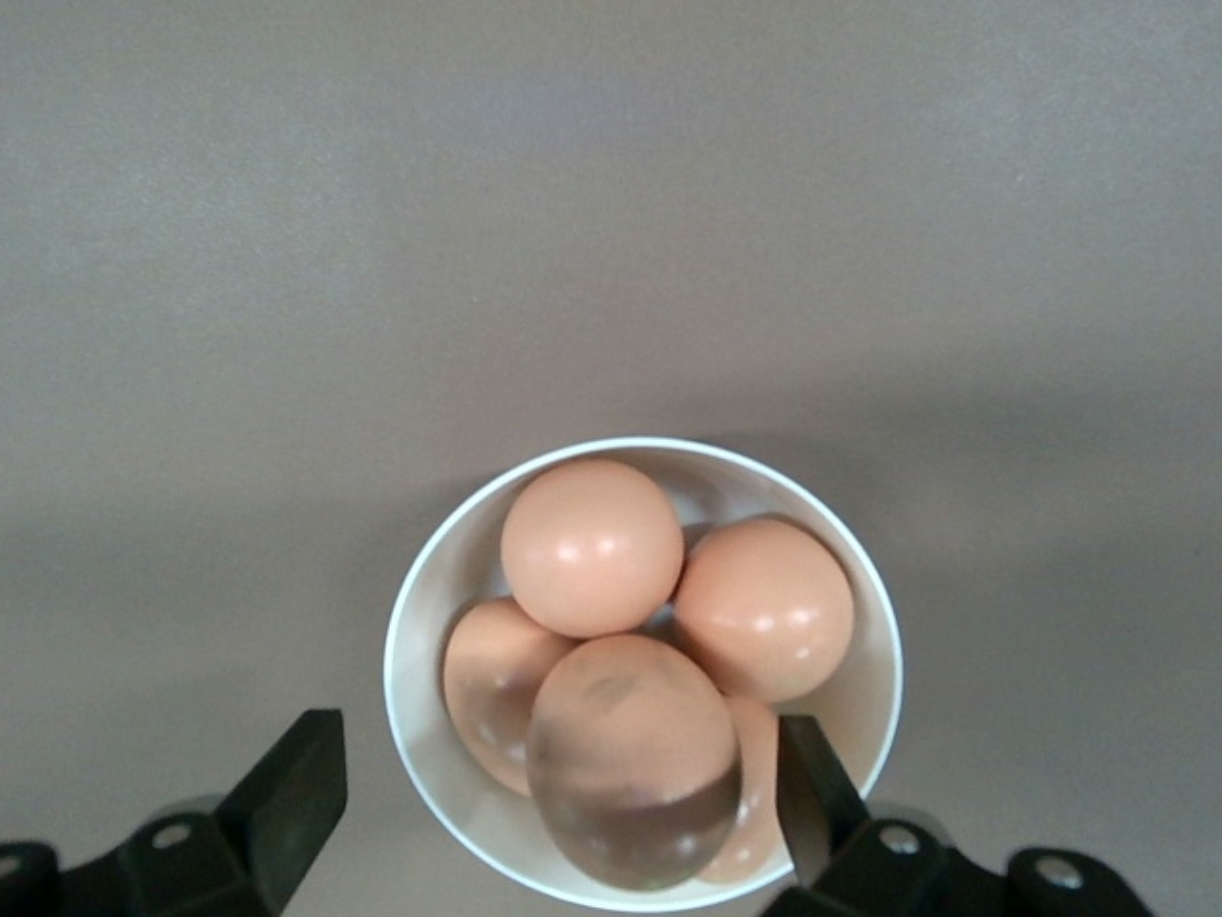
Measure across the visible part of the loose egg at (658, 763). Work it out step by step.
Physical size ≈ 4.1 cm
Edge pixels: (526, 763), (737, 763)
Size in the image = 737 − 526 = 211 px
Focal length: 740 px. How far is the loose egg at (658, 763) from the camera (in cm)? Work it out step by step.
Depth = focal length × physical size ÷ size in the image = 740 × 4.1 ÷ 211 = 14.4 cm
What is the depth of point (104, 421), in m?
0.204
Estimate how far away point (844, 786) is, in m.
0.120
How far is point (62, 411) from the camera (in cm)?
20.3
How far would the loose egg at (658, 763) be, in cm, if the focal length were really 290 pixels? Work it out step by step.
Depth = focal length × physical size ÷ size in the image = 290 × 4.1 ÷ 211 = 5.6 cm
